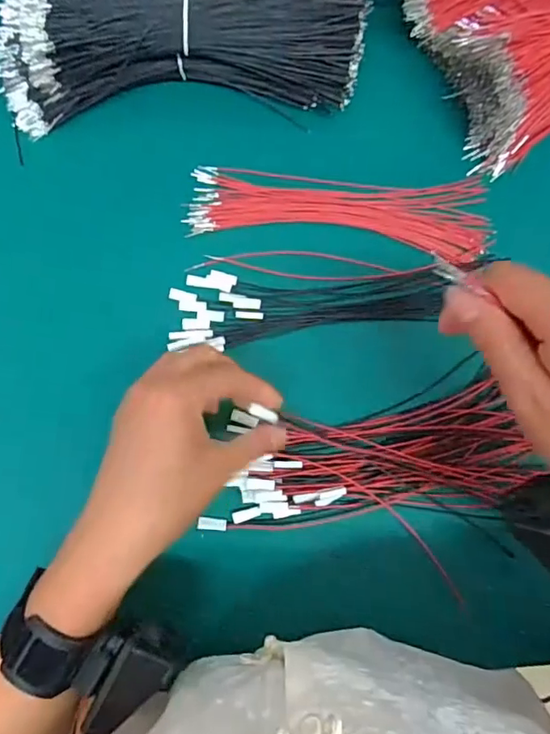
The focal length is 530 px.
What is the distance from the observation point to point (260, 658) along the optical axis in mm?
294

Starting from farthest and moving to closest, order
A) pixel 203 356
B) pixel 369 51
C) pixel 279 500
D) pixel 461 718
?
pixel 369 51 > pixel 279 500 > pixel 203 356 > pixel 461 718

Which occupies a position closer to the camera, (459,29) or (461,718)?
(461,718)

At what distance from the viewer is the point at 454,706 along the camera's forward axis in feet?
0.793

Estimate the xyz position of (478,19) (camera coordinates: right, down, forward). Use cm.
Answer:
(14.9, -25.6, 40.5)

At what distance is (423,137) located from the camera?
425 millimetres

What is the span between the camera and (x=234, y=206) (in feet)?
1.287

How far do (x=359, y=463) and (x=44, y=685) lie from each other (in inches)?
8.96

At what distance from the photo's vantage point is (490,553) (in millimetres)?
364

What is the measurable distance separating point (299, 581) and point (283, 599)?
0.017m

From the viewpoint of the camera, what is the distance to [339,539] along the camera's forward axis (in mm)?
385

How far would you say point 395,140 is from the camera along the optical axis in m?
0.425

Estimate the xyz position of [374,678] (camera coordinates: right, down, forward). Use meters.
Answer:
(0.047, 0.149, 0.255)

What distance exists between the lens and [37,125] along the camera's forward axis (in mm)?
386

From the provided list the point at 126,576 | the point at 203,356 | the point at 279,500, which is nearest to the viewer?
the point at 126,576

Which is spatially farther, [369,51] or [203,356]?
[369,51]

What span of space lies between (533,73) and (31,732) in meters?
0.501

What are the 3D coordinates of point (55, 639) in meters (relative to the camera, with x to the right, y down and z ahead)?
(-0.110, 0.136, 0.258)

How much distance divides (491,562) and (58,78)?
1.456 ft

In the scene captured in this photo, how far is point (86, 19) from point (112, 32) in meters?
0.018

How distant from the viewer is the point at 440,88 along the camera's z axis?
0.418 m

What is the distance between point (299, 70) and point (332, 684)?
1.258ft
